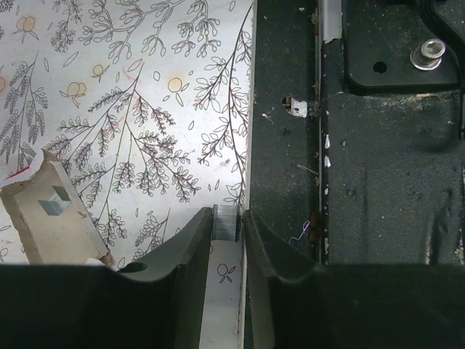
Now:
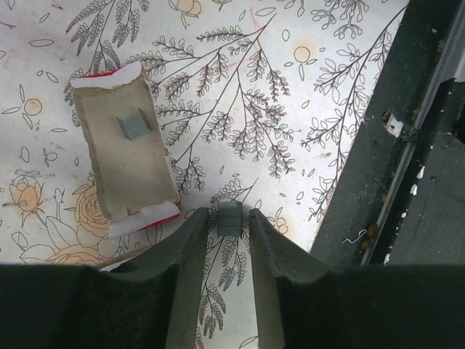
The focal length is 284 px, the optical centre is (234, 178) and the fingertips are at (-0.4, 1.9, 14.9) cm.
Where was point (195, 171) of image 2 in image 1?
[116, 222]
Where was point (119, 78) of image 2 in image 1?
[33, 168]
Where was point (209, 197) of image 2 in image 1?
[133, 241]
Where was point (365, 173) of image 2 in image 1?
[286, 164]
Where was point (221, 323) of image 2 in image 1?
out of view
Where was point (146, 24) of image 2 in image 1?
[49, 117]
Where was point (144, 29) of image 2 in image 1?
[49, 122]
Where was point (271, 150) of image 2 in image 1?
[174, 178]
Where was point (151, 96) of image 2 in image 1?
[62, 172]
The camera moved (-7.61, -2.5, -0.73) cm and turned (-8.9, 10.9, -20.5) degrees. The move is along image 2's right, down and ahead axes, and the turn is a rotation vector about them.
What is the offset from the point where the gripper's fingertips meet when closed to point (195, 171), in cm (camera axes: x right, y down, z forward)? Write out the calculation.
Same point in image 1: (116, 222)
Lens distortion: small
Corrected for the turn = (116, 222) rotated by (8.9, -10.9, 20.5) degrees = (46, 122)
Disparity in x = 46 - 195 = -149 px
Pixels from centre = 46 - 234 = -188 px
Depth = (focal length * move right - pixels from centre * move ahead) / disparity = (284 * (-7.61) - (-188) * (-0.73)) / (-149) = (-2161.24 - 137.24) / (-149) = -2298.48 / (-149) = 15.4 cm
Right of the camera = (x - centre x) * depth / focal length = (195 - 234) * 15.4 / 284 = -2.1 cm
Down from the camera = (y - centre y) * depth / focal length = (171 - 178) * 15.4 / 284 = -0.4 cm
Offset = (right, down, depth) - fingertips = (-2.1, -0.4, 15.4) - (-0.4, 1.9, 14.9) = (-1.7, -2.3, 0.5) cm
Would closing now pinch that exact spot? no
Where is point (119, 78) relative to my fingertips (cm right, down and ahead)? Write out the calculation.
Same point in image 1: (33, 168)
Lens distortion: small
Corrected for the turn = (33, 168) rotated by (8.9, -10.9, 20.5) degrees = (-42, 21)
Disparity in x = -42 - 119 = -161 px
Pixels from centre = -42 - 234 = -276 px
Depth = (focal length * move right - pixels from centre * move ahead) / disparity = (284 * (-7.61) - (-276) * (-0.73)) / (-161) = (-2161.24 - 201.48) / (-161) = -2362.72 / (-161) = 14.7 cm
Right of the camera = (x - centre x) * depth / focal length = (119 - 234) * 14.7 / 284 = -6.0 cm
Down from the camera = (y - centre y) * depth / focal length = (78 - 178) * 14.7 / 284 = -5.2 cm
Offset = (right, down, depth) - fingertips = (-6.0, -5.2, 14.7) - (-0.4, 1.9, 14.9) = (-5.6, -7.1, -0.2) cm
Would closing now pinch that exact spot? no
